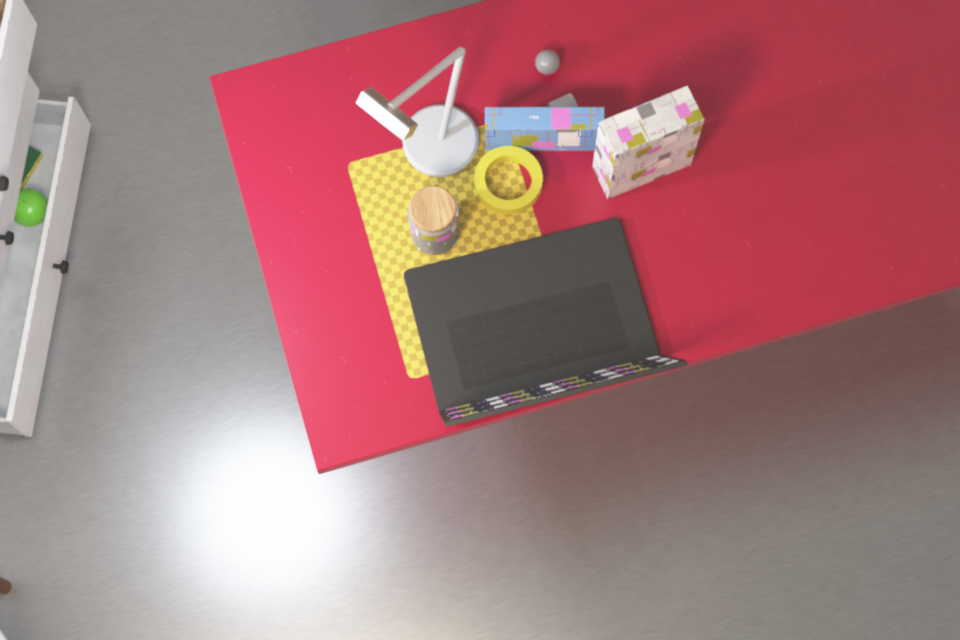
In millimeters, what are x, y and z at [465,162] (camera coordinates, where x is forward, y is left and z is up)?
(2740, 23, 252)

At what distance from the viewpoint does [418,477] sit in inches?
132.62

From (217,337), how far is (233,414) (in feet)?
0.537

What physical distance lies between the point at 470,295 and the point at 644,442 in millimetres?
826

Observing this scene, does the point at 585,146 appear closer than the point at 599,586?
Yes

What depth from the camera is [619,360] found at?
8.701ft

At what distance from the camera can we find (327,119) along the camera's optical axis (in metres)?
2.782

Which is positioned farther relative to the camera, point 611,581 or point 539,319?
point 611,581

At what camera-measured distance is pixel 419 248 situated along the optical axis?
2703 millimetres

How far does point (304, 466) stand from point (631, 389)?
66.6 cm

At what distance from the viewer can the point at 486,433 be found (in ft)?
11.126

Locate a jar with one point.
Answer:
[434, 220]

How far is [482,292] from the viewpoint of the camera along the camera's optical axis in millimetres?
2685

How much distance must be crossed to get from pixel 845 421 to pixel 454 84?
48.33 inches

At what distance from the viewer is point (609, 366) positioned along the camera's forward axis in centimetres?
265.0

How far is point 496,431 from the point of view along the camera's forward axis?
133.55 inches

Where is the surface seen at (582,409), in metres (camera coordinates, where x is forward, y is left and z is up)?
(3.402, -0.204, -0.178)

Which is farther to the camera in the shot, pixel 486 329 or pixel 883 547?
pixel 883 547

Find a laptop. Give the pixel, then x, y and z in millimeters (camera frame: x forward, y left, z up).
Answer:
(533, 322), at (2670, -83, -4)
